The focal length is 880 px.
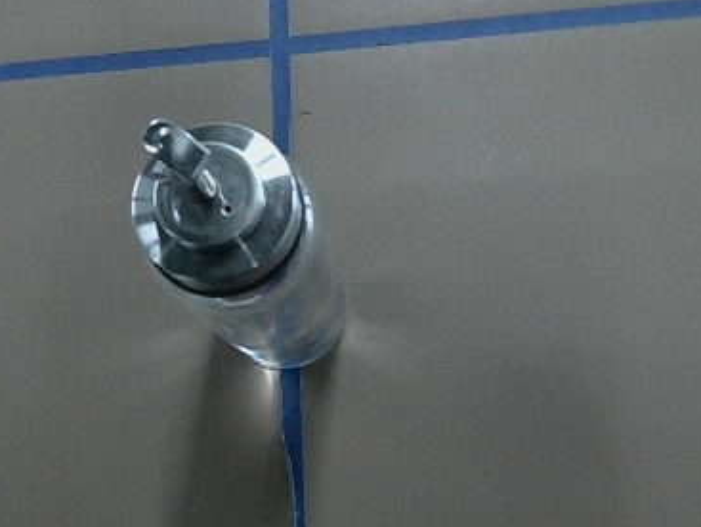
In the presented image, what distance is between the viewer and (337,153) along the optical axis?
43.9cm

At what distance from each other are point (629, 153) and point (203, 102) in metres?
0.209

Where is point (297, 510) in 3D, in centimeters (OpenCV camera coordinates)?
(-2.5, 11.2, 40.3)

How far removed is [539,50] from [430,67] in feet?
0.176

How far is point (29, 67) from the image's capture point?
0.455m

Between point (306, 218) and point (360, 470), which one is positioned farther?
point (360, 470)

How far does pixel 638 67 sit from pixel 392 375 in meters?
0.191

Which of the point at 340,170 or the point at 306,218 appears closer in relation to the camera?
the point at 306,218

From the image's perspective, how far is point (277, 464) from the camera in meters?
0.408

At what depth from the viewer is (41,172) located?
0.442 m

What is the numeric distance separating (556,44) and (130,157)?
220 millimetres

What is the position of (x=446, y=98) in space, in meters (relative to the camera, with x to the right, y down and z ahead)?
(0.047, -0.082, 0.442)

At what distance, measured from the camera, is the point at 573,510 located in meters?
0.400

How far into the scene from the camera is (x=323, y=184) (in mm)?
436

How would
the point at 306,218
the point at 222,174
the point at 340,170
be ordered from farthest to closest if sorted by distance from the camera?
the point at 340,170 > the point at 306,218 > the point at 222,174

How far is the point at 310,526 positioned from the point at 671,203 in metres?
0.223

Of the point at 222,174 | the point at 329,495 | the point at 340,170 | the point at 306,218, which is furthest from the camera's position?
the point at 340,170

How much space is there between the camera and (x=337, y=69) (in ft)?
1.469

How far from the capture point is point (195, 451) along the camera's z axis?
41.0 cm

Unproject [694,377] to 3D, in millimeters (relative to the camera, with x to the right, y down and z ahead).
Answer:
(151, 50, 411)

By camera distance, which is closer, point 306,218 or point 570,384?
point 306,218

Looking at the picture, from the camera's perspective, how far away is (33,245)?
0.434 meters

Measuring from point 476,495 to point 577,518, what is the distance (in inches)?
1.71
